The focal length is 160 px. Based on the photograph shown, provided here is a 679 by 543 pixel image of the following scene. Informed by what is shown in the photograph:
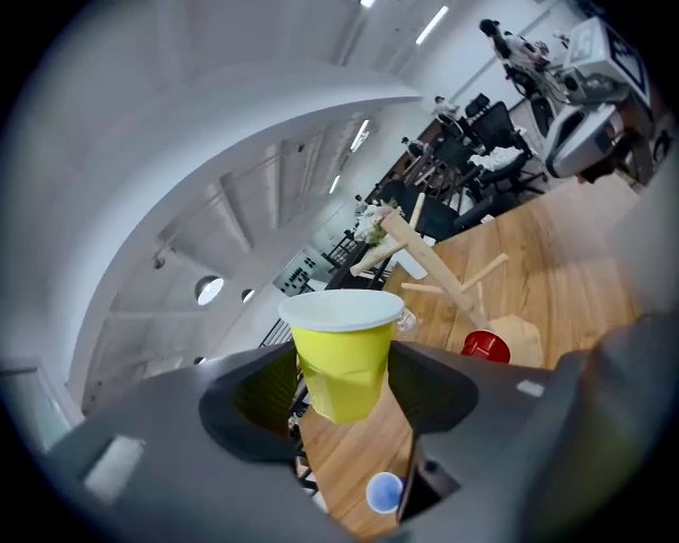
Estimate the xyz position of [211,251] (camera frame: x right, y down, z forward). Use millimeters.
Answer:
(-3511, -373, 3579)

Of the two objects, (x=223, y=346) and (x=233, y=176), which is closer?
(x=233, y=176)

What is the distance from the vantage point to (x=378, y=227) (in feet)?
1.757

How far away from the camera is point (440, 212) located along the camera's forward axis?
106.8cm

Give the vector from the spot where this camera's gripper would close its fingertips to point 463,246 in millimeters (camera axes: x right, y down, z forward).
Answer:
(439, -124, 392)

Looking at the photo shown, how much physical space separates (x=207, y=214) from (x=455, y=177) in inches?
187.70

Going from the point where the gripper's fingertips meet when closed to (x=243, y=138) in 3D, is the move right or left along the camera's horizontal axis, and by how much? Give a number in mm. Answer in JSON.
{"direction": "left", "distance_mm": 733}

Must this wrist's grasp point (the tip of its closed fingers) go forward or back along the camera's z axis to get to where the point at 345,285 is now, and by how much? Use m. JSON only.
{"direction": "forward", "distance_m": 0.829}

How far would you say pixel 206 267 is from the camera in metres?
3.600

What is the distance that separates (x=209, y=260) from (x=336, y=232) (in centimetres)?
499.9

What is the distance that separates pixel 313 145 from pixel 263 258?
4.412m

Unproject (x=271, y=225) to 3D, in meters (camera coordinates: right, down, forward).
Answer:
(-2.857, -1.630, 5.996)

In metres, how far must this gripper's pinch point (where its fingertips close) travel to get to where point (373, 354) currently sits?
0.039

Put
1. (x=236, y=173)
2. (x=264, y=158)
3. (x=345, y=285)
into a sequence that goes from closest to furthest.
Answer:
(x=345, y=285) < (x=236, y=173) < (x=264, y=158)

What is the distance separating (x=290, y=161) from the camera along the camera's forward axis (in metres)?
3.736

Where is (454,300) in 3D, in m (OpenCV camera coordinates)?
(0.134, 0.042, 0.163)

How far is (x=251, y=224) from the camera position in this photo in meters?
4.709

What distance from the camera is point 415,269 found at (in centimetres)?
58.9

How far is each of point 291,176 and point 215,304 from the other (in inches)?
204.58

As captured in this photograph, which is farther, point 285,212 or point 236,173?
point 285,212

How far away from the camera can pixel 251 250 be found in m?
5.903

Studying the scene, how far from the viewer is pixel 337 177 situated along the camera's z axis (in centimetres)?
630.0

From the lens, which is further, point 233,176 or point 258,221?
point 258,221

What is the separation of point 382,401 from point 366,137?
6.935 meters

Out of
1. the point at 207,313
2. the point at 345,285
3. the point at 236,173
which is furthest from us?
the point at 207,313

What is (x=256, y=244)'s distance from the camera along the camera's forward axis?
6.020 metres

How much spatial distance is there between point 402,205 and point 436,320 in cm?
88.1
